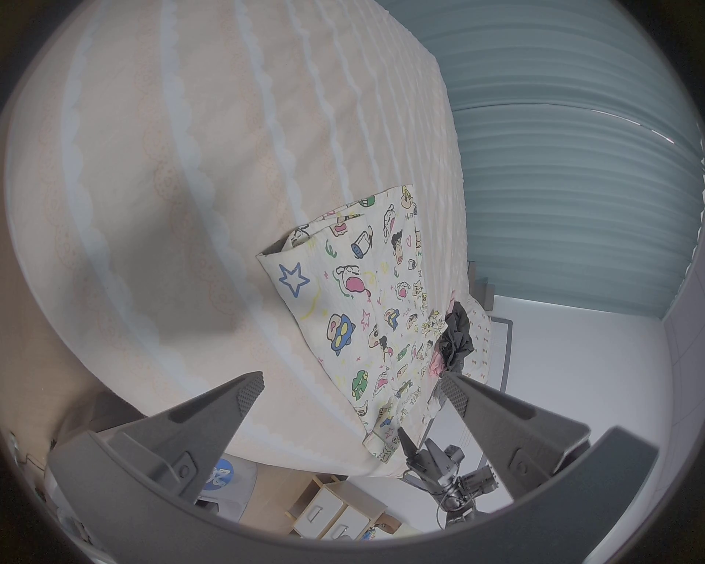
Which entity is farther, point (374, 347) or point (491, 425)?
point (374, 347)

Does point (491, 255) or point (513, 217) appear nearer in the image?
point (513, 217)

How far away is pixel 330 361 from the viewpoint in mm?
197

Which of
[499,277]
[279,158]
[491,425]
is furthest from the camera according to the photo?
[499,277]

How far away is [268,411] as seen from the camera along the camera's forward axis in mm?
161

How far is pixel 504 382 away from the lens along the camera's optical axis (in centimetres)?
104.5

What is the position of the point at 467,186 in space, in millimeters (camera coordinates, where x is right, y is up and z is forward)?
(859, 707, 1188)

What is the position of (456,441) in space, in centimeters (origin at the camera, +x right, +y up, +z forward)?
(65.1, -98.8, 86.8)

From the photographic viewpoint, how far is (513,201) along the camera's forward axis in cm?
105.1

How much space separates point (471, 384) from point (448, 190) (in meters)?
0.756

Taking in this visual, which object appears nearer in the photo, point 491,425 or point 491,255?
point 491,425

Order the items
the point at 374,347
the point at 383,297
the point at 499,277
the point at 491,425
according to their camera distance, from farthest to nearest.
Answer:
the point at 499,277, the point at 383,297, the point at 374,347, the point at 491,425

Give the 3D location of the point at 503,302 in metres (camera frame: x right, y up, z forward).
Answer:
(1.530, -0.204, 1.600)

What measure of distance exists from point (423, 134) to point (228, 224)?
53.9 centimetres

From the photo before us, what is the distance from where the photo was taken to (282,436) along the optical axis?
17.6 cm

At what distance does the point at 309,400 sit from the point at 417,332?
1.098 ft

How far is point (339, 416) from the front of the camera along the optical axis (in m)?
0.253

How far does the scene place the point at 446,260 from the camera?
0.674 meters

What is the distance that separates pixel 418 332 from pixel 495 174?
131.4 centimetres

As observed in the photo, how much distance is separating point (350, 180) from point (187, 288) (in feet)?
0.668

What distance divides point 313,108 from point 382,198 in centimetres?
15.5

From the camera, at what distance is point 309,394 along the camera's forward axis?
20.3 cm

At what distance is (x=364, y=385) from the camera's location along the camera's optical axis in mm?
279
